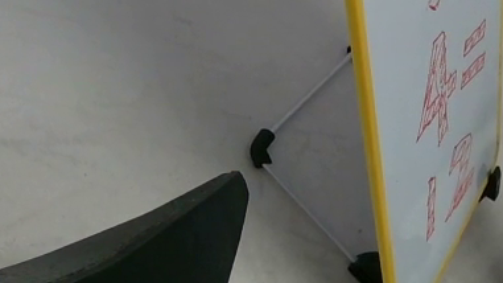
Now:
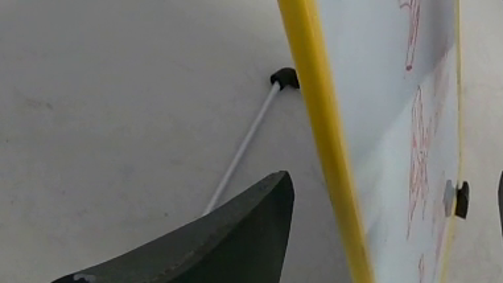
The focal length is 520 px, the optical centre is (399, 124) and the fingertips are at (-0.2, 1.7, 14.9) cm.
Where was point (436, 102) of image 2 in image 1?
[466, 63]
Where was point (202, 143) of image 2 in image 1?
[286, 78]
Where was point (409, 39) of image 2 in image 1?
out of view
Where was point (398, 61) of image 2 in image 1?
out of view
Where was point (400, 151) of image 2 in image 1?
[417, 68]
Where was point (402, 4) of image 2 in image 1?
out of view
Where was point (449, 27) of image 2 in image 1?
[488, 11]
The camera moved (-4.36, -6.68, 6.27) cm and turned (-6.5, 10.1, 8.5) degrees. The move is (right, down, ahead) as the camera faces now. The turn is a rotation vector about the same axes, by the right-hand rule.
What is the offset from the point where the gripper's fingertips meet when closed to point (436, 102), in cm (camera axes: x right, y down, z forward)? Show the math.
Match in image 1: (466, 63)
Lens distortion: small
Without the rotation = (466, 63) rotated by (6.5, -10.1, -8.5) degrees = (360, 0)
Shift in y = 0 - 102 = -102 px
Pixels from centre = 0 - 124 = -124 px
Depth = (focal length * move down - pixels from centre * move ahead) / shift = (520 * (-6.68) - (-124) * 6.27) / (-102) = (-3473.6 - (-777.48)) / (-102) = -2696.12 / (-102) = 26.4 cm
Right of the camera = (x - centre x) * depth / focal length = (436 - 399) * 26.4 / 520 = 1.9 cm
Down from the camera = (y - centre y) * depth / focal length = (102 - 124) * 26.4 / 520 = -1.1 cm
From the fingertips = (right, down, depth) - fingertips = (1.9, -1.1, 26.4) - (-0.2, 1.7, 14.9) = (2.1, -2.8, 11.5) cm
Between the fingers? no
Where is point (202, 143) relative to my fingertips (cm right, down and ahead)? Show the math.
Match in image 1: (286, 78)
Lens distortion: small
Without the rotation = (286, 78) rotated by (6.5, -10.1, -8.5) degrees = (172, 39)
Shift in y = 39 - 143 = -104 px
Pixels from centre = 39 - 124 = -85 px
Depth = (focal length * move down - pixels from centre * move ahead) / shift = (520 * (-6.68) - (-85) * 6.27) / (-104) = (-3473.6 - (-532.95)) / (-104) = -2940.65 / (-104) = 28.3 cm
Right of the camera = (x - centre x) * depth / focal length = (202 - 399) * 28.3 / 520 = -10.7 cm
Down from the camera = (y - centre y) * depth / focal length = (143 - 124) * 28.3 / 520 = 1.0 cm
From the fingertips = (right, down, depth) - fingertips = (-10.7, 1.0, 28.3) - (-0.2, 1.7, 14.9) = (-10.5, -0.7, 13.4) cm
Between the fingers? no
